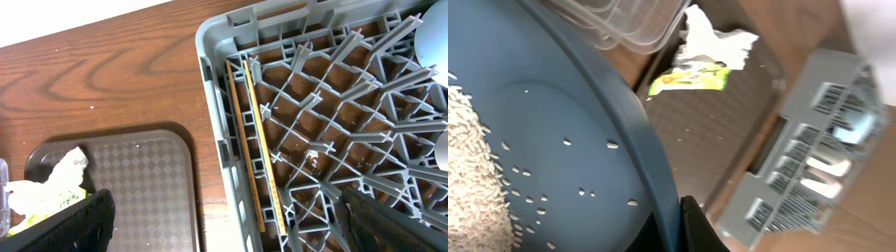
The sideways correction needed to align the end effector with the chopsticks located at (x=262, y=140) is 2 inches right.
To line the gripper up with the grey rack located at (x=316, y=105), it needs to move 5 inches right.
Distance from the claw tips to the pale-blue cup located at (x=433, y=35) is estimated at 11 inches.
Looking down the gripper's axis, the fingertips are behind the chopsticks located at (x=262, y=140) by 8 inches.
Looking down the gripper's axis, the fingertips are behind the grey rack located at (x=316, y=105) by 9 inches.
